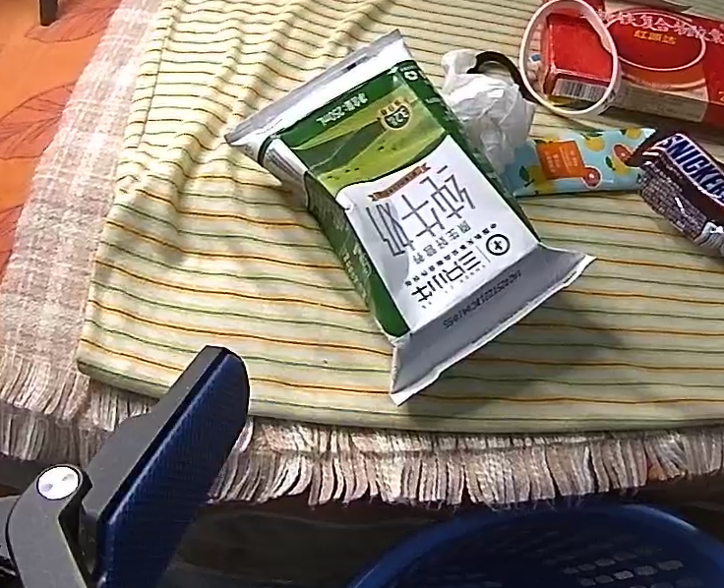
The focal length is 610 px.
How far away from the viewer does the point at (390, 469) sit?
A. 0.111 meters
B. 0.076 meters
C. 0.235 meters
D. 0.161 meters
C
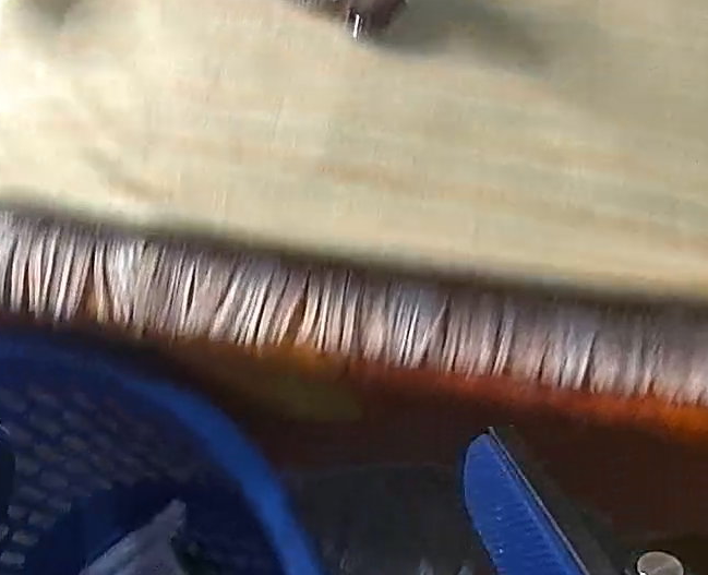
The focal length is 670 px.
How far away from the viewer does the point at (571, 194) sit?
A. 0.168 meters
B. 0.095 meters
A
